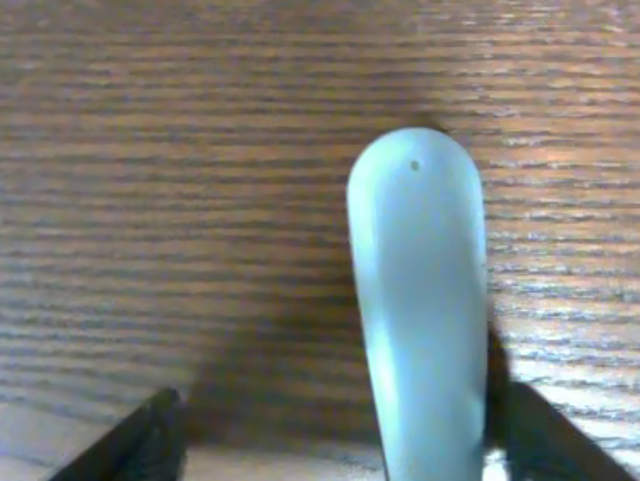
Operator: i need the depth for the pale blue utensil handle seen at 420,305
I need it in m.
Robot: The depth is 0.090 metres.
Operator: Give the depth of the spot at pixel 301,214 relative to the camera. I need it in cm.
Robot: It's about 9.5 centimetres away.
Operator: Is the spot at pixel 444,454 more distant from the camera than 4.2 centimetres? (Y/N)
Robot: Y
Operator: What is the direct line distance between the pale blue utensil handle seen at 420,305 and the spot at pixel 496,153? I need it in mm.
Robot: Roughly 29 millimetres.
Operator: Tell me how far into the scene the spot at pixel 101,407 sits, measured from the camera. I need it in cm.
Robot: Depth: 9.9 centimetres.
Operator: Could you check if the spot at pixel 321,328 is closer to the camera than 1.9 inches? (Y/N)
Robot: N
